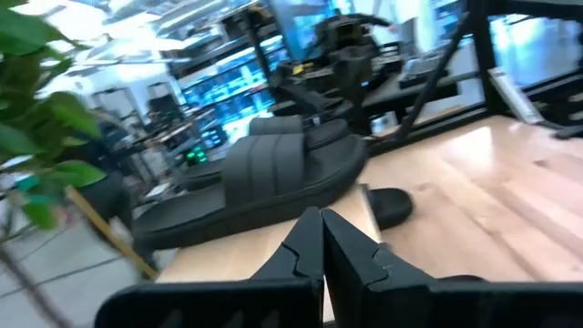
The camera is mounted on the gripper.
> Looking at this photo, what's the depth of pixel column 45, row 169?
approx. 20.6 centimeters
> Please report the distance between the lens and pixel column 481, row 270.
approx. 32.3 centimeters
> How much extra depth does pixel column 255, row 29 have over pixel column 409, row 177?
approx. 63.9 centimeters
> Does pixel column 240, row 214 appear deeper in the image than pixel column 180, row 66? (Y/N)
N
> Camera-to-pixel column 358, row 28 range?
approx. 52.2 centimeters
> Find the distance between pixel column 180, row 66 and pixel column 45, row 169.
approx. 467.8 centimeters
